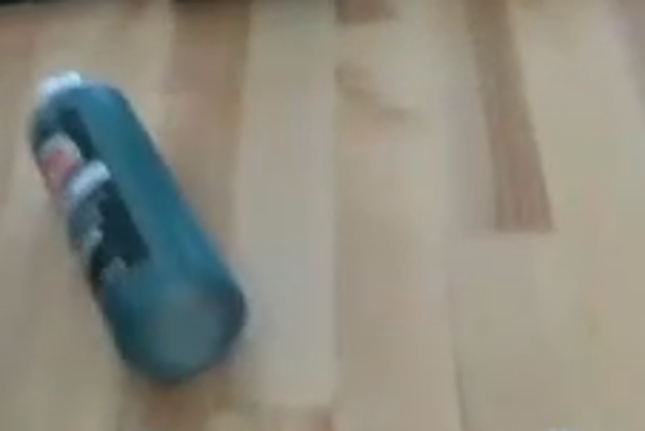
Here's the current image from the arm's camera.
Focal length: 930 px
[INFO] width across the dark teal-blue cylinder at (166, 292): 4.5 cm
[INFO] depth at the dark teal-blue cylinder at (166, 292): 32.0 cm
